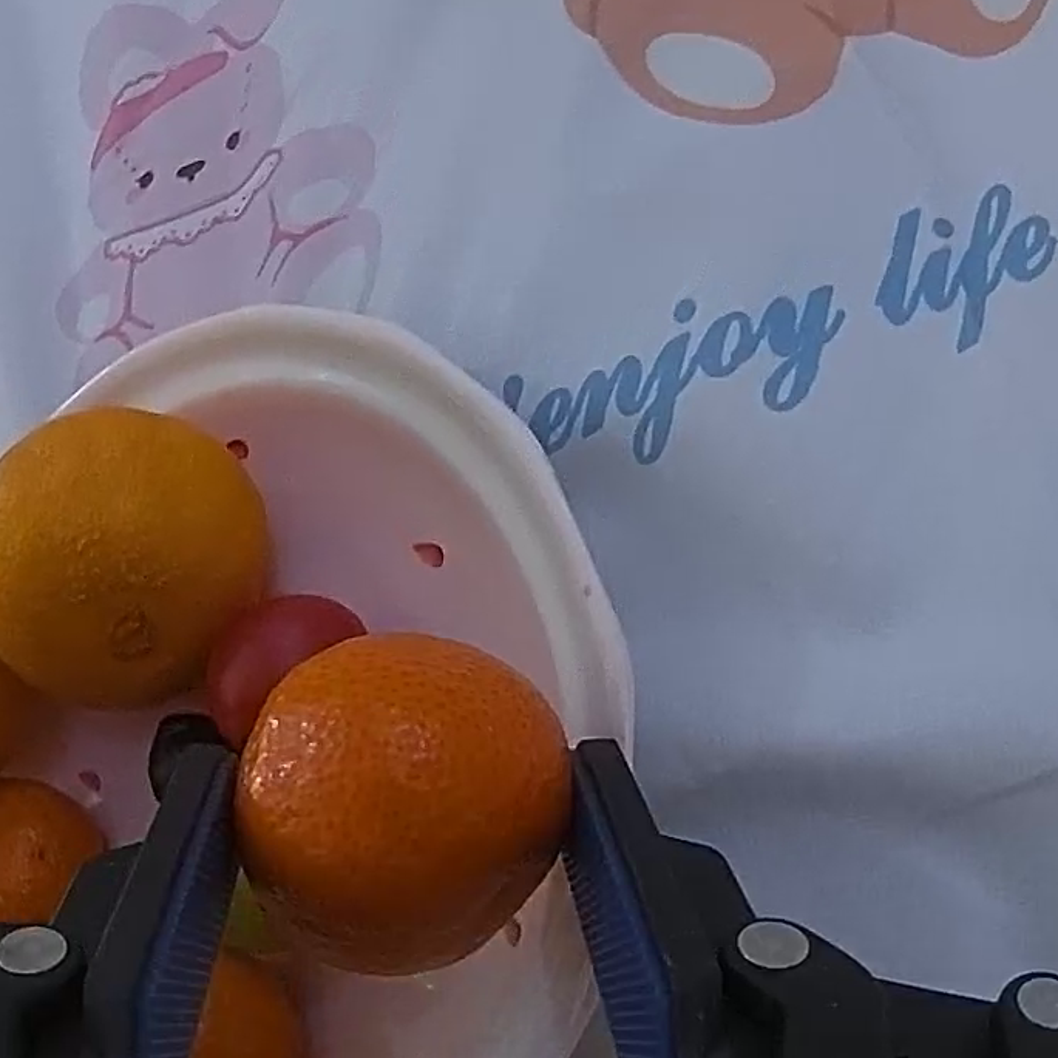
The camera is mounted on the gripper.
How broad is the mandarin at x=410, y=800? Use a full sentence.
The mandarin at x=410, y=800 has a width of 3.8 centimeters.
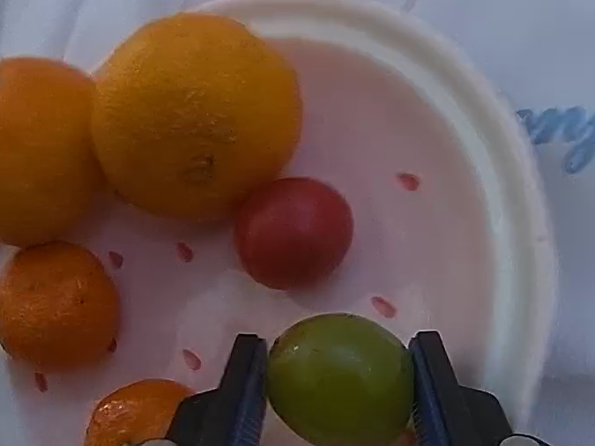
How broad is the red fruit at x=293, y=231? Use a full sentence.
The red fruit at x=293, y=231 has a width of 3.3 centimeters.
